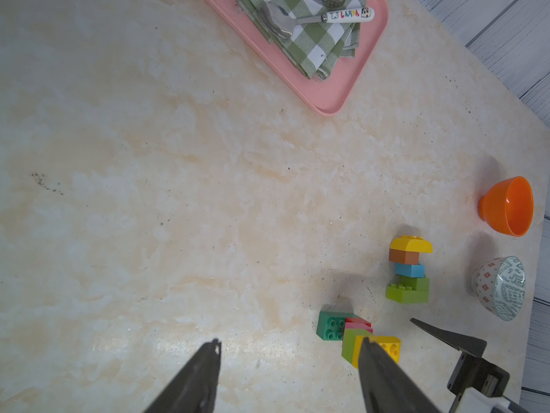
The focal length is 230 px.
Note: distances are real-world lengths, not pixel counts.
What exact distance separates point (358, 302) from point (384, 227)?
11.9cm

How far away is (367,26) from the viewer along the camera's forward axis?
355mm

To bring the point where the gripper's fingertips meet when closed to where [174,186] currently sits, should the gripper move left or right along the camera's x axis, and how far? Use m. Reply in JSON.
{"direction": "left", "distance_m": 0.113}

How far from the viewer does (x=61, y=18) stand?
227 millimetres

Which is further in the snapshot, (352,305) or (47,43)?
(352,305)

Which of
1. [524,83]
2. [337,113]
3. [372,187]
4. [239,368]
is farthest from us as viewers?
[524,83]

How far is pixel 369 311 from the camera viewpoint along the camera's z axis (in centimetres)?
35.3

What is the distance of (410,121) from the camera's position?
15.40 inches

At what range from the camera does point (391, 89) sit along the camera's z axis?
37.6 cm

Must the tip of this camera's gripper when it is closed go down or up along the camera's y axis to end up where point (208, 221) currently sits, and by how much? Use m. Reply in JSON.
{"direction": "up", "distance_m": 0.038}

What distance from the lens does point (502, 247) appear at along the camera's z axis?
0.493 meters

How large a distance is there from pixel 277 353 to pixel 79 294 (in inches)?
8.95

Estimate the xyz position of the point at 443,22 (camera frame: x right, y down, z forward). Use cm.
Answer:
(30.7, -31.2, 42.4)

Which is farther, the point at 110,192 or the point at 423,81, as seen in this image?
the point at 423,81

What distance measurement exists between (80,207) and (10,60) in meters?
0.125

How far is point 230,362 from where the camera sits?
274 millimetres

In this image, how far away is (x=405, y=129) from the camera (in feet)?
1.268

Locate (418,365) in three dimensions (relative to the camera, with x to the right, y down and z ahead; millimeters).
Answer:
(260, 269, 393)

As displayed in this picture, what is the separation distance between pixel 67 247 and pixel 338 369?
363 mm

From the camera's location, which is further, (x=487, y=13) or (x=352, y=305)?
(x=487, y=13)

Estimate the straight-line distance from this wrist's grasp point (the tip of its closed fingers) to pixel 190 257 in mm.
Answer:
195

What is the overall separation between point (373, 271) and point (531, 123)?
0.577 metres

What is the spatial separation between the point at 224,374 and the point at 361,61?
43.9cm

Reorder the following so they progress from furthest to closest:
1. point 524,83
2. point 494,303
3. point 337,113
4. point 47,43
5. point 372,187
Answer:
point 524,83 → point 494,303 → point 372,187 → point 337,113 → point 47,43

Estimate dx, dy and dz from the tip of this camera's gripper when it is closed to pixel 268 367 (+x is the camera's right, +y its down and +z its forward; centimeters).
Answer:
(-1.2, 14.0, 19.9)

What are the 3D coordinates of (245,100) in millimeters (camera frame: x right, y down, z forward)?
(-35, -119, 287)

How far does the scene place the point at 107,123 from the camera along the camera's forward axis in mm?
237
